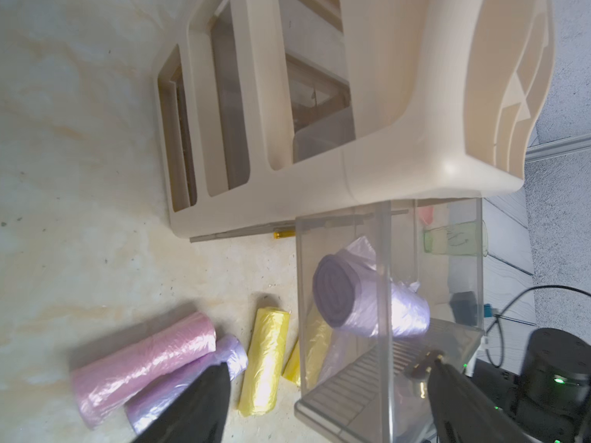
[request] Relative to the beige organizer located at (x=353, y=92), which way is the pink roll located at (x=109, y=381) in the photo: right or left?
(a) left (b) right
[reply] (a)
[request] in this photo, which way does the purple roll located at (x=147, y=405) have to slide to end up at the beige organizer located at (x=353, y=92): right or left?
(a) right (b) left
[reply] (a)
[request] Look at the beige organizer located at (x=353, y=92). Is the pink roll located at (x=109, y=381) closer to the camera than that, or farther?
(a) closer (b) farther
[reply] (b)
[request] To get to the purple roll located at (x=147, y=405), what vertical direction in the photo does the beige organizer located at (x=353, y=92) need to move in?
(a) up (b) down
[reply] (b)
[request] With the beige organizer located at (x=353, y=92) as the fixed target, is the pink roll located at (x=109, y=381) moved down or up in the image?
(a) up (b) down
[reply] (a)
